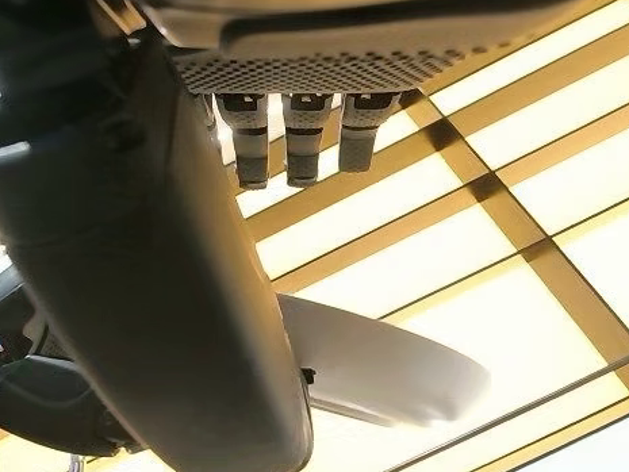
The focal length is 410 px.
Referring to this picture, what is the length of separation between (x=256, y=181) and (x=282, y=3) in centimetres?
13.8

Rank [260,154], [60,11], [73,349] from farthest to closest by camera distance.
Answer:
1. [260,154]
2. [73,349]
3. [60,11]

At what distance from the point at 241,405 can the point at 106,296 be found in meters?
0.037

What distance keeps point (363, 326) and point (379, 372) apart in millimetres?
17

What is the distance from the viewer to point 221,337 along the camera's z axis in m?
0.071

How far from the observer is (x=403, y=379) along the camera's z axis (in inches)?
5.52

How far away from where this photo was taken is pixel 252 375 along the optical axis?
0.257 feet

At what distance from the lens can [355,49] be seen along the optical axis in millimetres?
68

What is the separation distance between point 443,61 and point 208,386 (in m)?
0.072

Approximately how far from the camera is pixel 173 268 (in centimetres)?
6.0

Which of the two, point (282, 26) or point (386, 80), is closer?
point (282, 26)

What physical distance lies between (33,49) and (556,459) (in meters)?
0.742

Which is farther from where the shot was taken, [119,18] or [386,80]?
[386,80]

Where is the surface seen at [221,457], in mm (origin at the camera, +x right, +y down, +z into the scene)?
(-21, 50, 87)

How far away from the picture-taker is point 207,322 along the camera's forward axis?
6.8 cm

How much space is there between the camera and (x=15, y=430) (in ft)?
0.525

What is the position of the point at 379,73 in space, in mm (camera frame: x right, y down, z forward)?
(12, -30, 81)

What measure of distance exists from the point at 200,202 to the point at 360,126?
0.120 m

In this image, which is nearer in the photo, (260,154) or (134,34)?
(134,34)

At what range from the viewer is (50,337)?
17.9 cm

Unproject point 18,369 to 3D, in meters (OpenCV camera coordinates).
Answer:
(-0.130, 0.059, 0.164)

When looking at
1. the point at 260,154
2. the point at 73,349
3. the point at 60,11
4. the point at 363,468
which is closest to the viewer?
the point at 60,11

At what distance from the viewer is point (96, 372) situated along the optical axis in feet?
0.222
